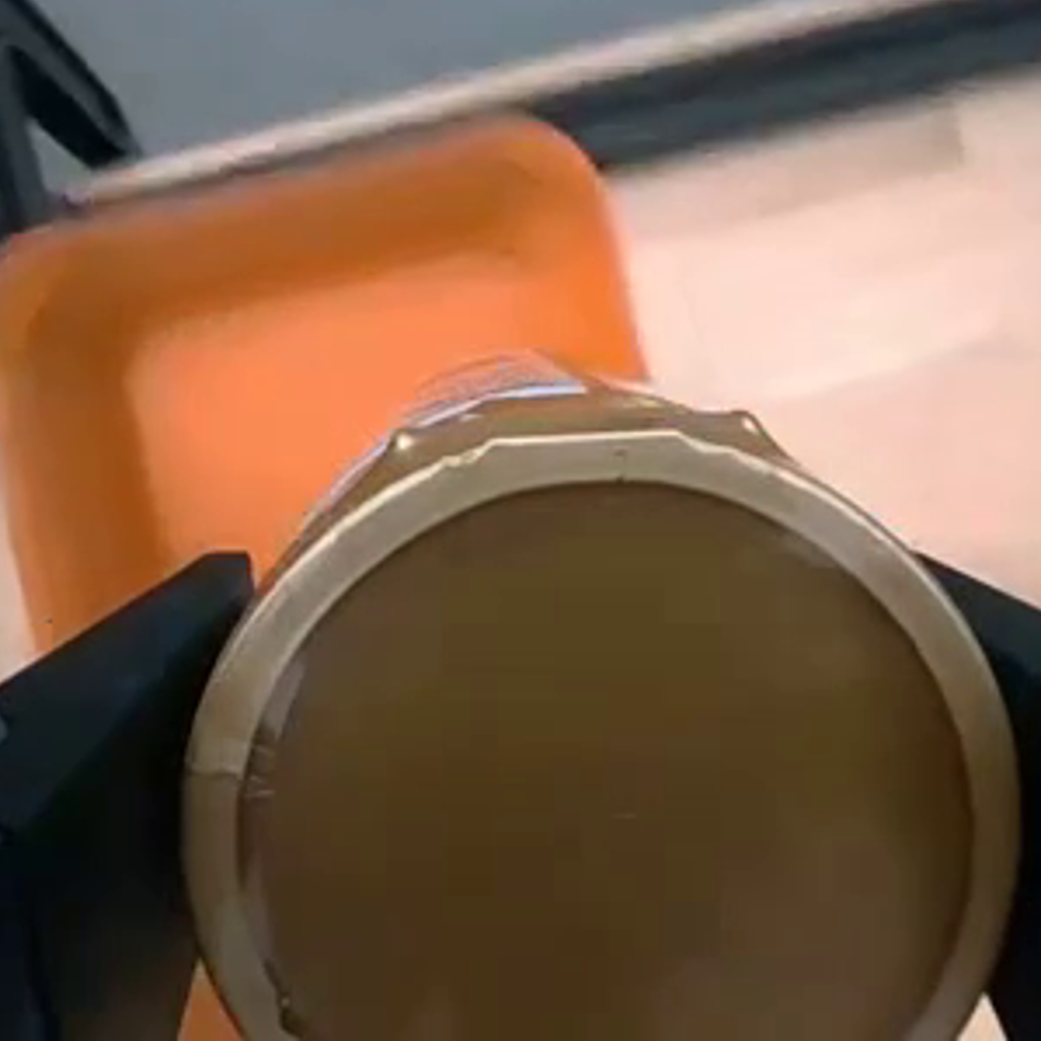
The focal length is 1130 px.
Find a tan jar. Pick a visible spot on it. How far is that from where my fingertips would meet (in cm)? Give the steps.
Where the fingertips would meet: pixel (555, 622), depth ≈ 11.0 cm
Tan jar: pixel (600, 764), depth ≈ 7.9 cm
Forward = object depth - fingertip depth = 7.9 - 11.0 = -3.1 cm
Right of the fingertips ≈ 0.0 cm
Down from the fingertips ≈ 0.5 cm
Distance = sqrt(forward^2 + right^2 + down^2) = sqrt((-3.1)^2 + 0.0^2 + 0.5^2) = 3.1 cm
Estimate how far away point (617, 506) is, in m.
0.08
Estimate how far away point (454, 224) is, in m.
0.25
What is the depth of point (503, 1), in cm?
114.9
